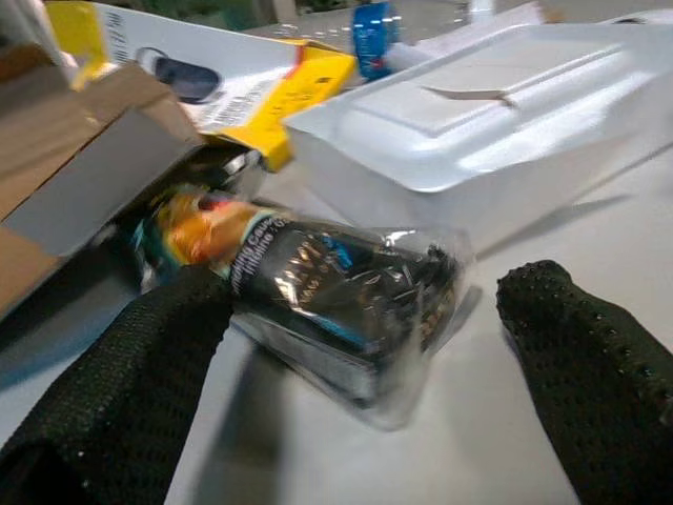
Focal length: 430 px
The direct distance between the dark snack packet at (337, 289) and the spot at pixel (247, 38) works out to 0.230 m.
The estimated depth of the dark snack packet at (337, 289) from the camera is 0.091 m.
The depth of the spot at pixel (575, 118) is 0.134 m.
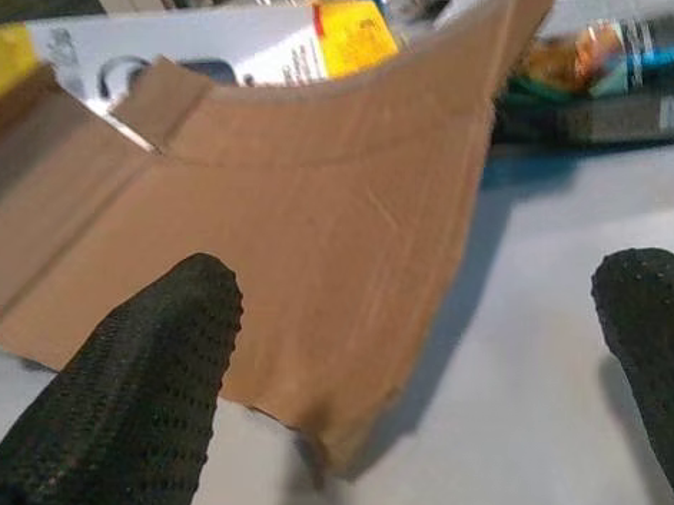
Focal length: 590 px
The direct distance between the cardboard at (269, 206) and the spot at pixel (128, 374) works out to 0.151 m.
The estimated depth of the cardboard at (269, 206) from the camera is 0.215 m.
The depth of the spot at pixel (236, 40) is 0.321 m.
